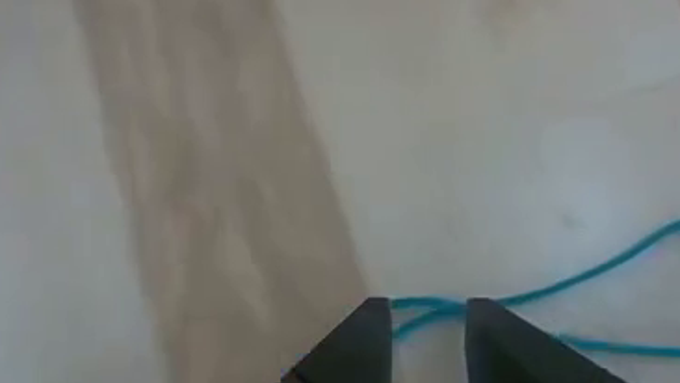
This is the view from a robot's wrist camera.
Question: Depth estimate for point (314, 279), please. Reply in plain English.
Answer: The distance between the camera and point (314, 279) comes out to 0.13 m.

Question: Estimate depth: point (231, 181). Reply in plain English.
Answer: The scene depth at point (231, 181) is 0.14 m.

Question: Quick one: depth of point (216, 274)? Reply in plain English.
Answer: Judging by eye, point (216, 274) is 0.13 m from the camera.

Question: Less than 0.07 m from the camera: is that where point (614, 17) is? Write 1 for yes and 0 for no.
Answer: 0

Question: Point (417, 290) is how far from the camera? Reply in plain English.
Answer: Judging by eye, point (417, 290) is 0.12 m from the camera.

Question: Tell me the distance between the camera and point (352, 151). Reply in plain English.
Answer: The distance between the camera and point (352, 151) comes out to 0.13 m.

